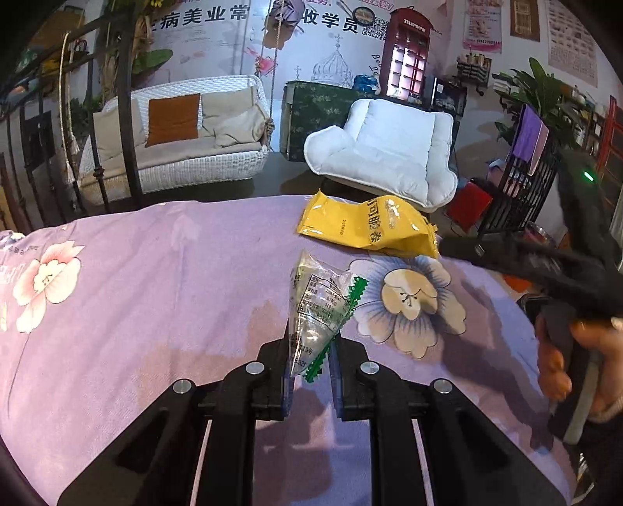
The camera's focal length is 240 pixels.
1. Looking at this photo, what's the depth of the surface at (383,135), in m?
1.46m
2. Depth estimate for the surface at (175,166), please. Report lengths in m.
0.93m
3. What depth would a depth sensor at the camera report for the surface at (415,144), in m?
1.41m
